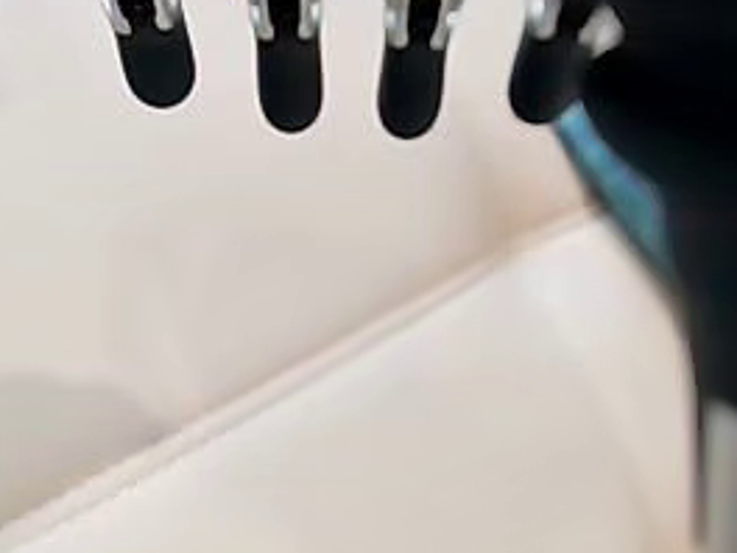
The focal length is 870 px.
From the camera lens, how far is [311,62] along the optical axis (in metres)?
0.191

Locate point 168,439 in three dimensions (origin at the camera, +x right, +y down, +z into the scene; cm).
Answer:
(-6.7, 5.6, 30.4)

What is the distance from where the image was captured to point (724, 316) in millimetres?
66

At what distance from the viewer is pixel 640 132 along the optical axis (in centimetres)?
6.6

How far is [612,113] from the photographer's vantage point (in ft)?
0.226

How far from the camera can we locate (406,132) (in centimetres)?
21.6

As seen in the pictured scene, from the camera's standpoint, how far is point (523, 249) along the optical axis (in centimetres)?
40.2

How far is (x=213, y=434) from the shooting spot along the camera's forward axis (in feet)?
1.024

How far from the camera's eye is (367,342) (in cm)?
35.3

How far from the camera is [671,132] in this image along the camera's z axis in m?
0.063
